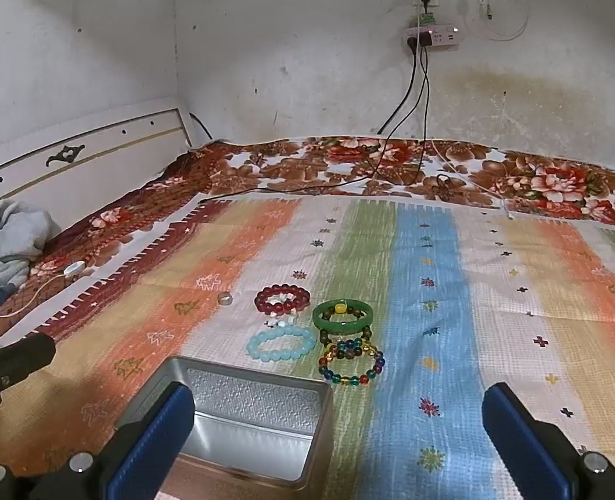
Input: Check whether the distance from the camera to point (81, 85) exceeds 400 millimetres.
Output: Yes
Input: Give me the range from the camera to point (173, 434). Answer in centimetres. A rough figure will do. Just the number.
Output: 9
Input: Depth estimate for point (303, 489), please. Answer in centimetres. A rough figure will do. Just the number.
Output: 17
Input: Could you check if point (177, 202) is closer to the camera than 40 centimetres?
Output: No
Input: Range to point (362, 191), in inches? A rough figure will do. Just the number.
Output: 35
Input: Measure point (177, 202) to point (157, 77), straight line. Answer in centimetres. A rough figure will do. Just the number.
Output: 69
